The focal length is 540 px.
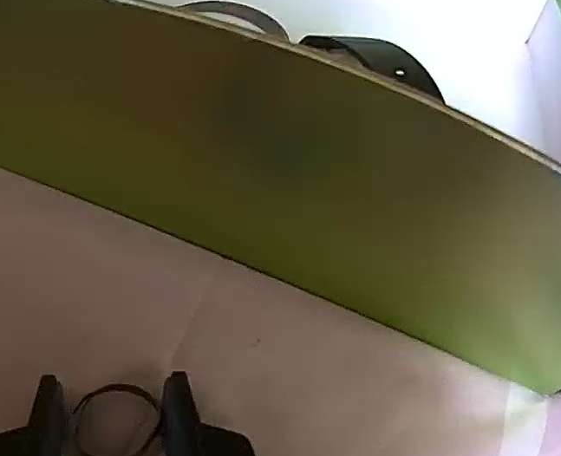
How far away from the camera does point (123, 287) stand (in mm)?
133

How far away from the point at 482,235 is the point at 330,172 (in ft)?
0.116

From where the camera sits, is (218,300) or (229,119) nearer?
(229,119)

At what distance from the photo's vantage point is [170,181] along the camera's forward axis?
12.8 cm

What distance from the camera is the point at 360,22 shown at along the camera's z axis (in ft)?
0.761

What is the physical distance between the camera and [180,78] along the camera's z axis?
0.332ft

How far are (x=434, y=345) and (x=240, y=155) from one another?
78 mm

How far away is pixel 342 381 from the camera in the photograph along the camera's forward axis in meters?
0.134

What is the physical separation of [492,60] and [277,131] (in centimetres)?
18.9

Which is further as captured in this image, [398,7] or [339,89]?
[398,7]

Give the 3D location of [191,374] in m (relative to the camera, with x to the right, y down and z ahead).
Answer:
(-0.021, 0.035, 0.125)

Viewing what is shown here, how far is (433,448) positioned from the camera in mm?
129

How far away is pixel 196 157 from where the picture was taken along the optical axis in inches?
4.63

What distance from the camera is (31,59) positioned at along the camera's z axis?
10.6 cm

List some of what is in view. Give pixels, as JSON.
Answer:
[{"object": "thin dark band", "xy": [115, 424]}]

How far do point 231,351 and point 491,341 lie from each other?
0.071 meters

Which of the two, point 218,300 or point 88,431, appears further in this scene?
point 218,300

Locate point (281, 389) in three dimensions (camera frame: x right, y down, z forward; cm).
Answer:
(0.1, 3.9, 12.9)
